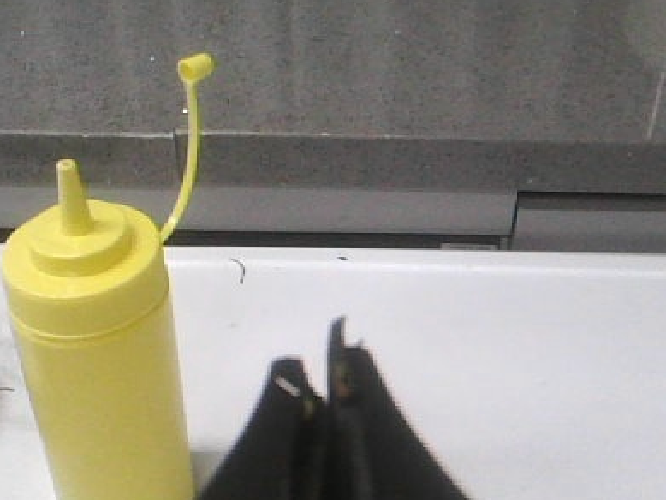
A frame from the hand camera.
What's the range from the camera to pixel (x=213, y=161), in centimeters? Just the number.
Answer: 53.7
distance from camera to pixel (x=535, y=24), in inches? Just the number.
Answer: 26.2
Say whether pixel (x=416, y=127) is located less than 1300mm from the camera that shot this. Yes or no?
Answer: Yes.
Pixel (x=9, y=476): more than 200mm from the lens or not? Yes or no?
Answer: Yes.
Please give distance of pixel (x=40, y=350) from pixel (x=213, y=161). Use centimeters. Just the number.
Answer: 24.4
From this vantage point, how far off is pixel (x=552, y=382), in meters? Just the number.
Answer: 0.493
